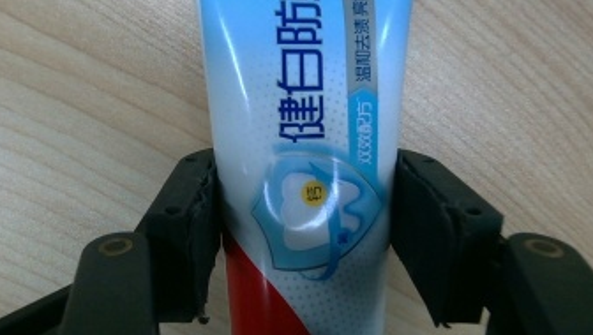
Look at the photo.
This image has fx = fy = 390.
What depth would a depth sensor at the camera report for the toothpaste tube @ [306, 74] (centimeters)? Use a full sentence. The toothpaste tube @ [306, 74] is at a depth of 8.6 centimeters.
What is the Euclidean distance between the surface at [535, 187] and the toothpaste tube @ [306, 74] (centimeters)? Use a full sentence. In the real scene, the surface at [535, 187] and the toothpaste tube @ [306, 74] are separated by 8.1 centimeters, point to point.
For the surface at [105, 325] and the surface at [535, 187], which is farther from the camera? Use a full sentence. Depth comparison of the surface at [105, 325] and the surface at [535, 187]: the farther is the surface at [535, 187].
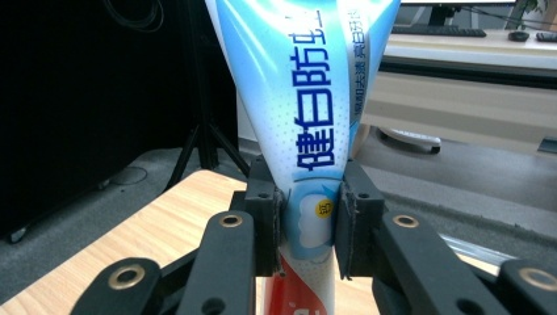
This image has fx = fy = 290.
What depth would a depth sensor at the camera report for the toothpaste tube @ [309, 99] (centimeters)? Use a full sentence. The toothpaste tube @ [309, 99] is at a depth of 7.5 centimeters.
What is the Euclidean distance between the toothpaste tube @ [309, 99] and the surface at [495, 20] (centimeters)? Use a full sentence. In the real scene, the toothpaste tube @ [309, 99] and the surface at [495, 20] are separated by 193.5 centimeters, point to point.
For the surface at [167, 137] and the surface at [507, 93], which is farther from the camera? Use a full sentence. Depth comparison of the surface at [167, 137] and the surface at [507, 93]: the farther is the surface at [167, 137].
